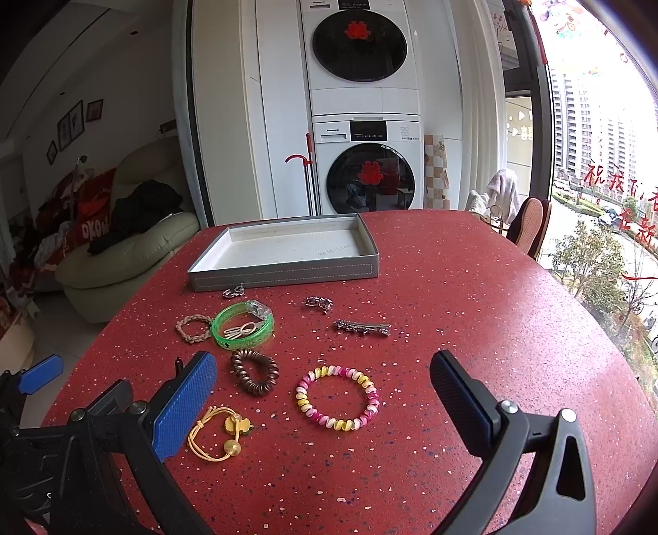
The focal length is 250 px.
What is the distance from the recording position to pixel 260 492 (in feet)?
0.425

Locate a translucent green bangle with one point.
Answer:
(243, 327)

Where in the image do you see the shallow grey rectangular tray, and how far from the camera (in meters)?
(284, 277), 0.360 meters

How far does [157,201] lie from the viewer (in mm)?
1149

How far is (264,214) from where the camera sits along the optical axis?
119.9 centimetres

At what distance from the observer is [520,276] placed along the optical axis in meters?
0.322

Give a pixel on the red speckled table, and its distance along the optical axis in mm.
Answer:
(473, 288), 315 mm

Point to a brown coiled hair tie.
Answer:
(254, 371)

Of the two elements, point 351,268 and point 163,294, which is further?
point 163,294

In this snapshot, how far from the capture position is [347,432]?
0.564 ft

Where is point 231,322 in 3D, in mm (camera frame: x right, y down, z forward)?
(-114, 52, 302)

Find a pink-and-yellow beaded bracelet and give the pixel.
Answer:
(337, 397)

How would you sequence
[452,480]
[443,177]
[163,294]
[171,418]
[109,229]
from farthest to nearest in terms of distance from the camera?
[443,177]
[109,229]
[163,294]
[452,480]
[171,418]

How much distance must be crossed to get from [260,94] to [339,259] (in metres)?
1.288

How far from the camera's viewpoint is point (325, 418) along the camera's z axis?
6.94 inches

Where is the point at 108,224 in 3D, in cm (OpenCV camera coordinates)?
(-125.9, -33.4, 106.4)

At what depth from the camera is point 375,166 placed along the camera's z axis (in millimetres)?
1259

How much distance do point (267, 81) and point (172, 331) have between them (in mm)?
1398

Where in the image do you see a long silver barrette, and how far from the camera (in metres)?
(362, 327), 0.266 metres

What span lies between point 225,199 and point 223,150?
0.792 ft

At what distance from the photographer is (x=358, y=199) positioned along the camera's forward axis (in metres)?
1.364

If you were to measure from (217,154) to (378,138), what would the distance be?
82.3cm

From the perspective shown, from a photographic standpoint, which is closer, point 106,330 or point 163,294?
point 106,330
